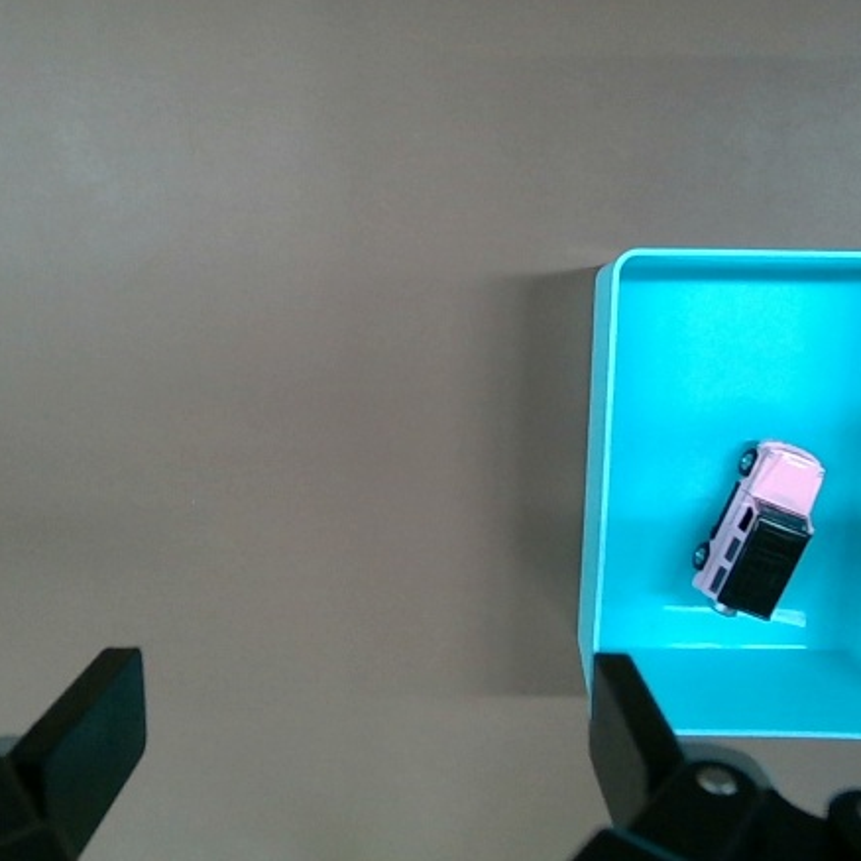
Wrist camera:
Imagine wiping the image blank with a sideways stroke beginning at the left border. Does the pink jeep toy vanish ahead of the centre point?
=> no
Which way should the camera turn, right or left, for the pink jeep toy to still be visible after whatever is at the centre of the current view has left the frame?
=> right
